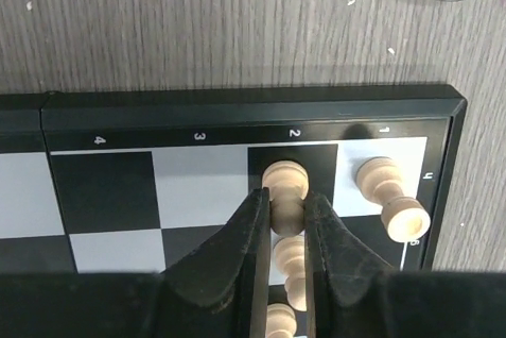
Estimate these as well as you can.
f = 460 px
Could you work out how far sideways the hand must move to line up with the chessboard at pixel x=91, y=182? Tell me briefly.

That's 2.5 inches left.

